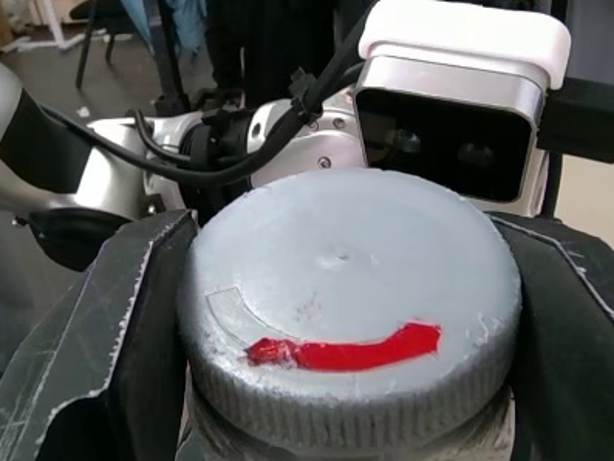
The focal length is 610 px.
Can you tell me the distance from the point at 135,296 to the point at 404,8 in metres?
0.110

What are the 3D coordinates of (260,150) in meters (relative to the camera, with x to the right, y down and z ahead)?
(-0.019, -0.032, 0.242)

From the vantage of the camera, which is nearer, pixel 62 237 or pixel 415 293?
pixel 415 293

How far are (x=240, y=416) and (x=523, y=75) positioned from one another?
101 millimetres

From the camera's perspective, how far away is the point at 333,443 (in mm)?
71

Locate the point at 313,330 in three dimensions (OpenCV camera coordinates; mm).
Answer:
(1, 12, 75)

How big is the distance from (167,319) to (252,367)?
0.046 ft

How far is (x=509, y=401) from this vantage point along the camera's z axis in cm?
8.5

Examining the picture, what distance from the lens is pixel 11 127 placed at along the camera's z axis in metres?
0.268

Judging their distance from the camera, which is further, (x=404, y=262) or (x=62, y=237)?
(x=62, y=237)

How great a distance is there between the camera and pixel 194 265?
0.282ft

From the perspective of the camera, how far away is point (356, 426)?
0.070 metres

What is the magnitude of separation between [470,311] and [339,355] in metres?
0.018

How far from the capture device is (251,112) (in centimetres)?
28.4

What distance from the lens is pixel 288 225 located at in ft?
0.292

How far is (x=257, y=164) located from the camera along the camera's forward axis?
24.4 centimetres

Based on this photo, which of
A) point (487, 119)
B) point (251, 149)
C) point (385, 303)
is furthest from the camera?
point (251, 149)

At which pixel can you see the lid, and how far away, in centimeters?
(347, 322), 7.6 centimeters
